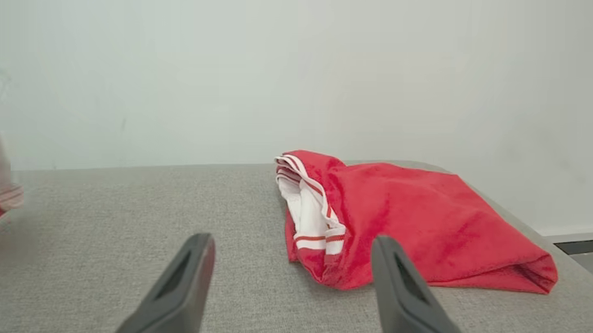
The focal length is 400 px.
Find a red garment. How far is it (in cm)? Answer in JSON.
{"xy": [354, 202], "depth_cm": 31.5}
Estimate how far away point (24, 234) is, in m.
0.309
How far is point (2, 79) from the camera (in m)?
0.583
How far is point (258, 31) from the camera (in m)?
0.619
